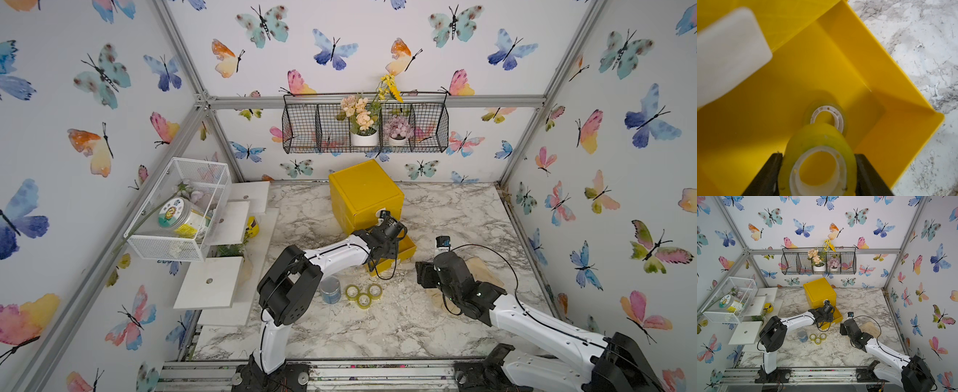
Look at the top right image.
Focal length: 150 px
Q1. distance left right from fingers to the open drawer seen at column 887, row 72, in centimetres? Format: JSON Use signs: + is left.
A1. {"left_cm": -6.5}

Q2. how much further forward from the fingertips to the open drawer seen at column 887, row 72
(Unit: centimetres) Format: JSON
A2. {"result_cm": 5.9}

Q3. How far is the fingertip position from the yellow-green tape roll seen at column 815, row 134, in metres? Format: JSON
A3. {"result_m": 0.030}

